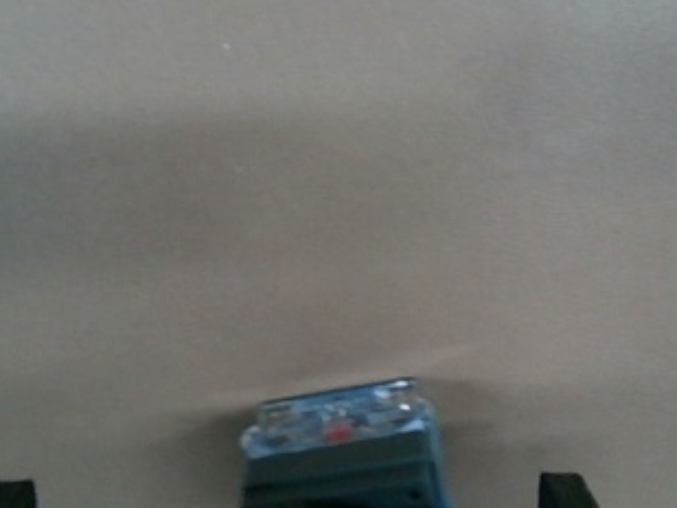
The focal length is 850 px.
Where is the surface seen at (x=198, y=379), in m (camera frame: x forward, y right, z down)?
(0.178, -0.029, 0.026)

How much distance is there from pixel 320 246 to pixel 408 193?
20 mm

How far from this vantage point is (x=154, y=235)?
0.560 ft

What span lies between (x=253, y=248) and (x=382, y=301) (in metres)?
0.028

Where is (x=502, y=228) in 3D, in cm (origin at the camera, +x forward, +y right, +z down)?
(17.0, 3.3, -0.5)

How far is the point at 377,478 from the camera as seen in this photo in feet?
0.504

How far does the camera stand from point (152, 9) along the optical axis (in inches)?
6.28

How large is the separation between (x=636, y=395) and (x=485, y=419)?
0.032m

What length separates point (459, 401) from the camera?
0.589 ft

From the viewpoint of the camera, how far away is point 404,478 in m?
0.153

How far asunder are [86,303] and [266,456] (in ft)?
0.157

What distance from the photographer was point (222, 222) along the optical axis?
0.170m

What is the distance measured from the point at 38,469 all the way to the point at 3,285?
40 mm

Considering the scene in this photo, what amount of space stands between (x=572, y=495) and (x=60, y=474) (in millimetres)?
106

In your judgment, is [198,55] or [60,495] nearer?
[198,55]

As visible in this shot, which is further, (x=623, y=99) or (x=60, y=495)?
(x=60, y=495)

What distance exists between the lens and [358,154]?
0.546 ft

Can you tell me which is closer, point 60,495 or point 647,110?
point 647,110

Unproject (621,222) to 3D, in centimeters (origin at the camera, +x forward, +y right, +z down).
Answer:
(17.0, 5.7, -0.7)

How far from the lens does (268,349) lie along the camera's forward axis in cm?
17.7

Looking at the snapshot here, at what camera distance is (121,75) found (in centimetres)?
16.3
